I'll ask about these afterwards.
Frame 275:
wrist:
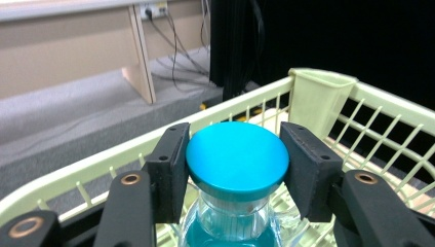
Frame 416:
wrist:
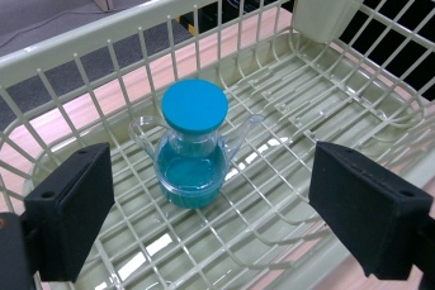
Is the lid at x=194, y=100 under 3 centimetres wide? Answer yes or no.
no

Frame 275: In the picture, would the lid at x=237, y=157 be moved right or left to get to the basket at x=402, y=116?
right

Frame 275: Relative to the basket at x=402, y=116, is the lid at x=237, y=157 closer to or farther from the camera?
closer

